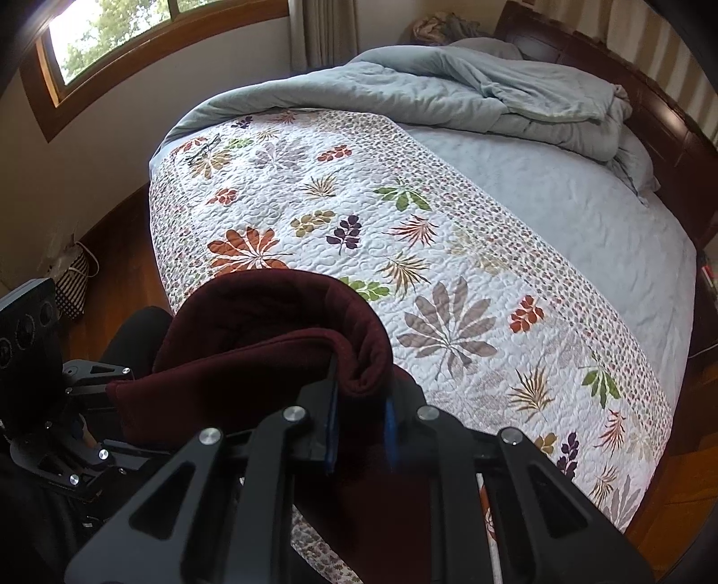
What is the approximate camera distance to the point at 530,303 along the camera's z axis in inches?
16.99

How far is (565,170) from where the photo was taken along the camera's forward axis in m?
0.64

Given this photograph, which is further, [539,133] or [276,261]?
[539,133]

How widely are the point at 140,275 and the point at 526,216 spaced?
4.949ft

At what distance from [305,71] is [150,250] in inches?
49.52

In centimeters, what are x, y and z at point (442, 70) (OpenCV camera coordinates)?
(30.8, -82.0, 72.0)

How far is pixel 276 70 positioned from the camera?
3.670 ft

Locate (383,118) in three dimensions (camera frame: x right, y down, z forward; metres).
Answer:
(0.071, -0.509, 0.677)

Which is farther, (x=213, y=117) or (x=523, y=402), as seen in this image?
(x=213, y=117)

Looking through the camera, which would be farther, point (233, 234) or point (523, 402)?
point (233, 234)

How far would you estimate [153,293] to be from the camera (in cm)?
95.8

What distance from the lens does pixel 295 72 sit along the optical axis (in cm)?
112.7

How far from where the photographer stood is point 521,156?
2.206 feet

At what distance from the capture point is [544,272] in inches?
18.42

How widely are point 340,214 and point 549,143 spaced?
832 mm

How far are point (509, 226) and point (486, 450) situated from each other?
1.933 ft

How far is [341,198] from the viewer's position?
21.79 inches

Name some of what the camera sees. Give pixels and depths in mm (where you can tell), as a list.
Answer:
- light blue duvet (471, 86): 699 mm
- bed (561, 211): 561 mm
- striped bag (72, 283)
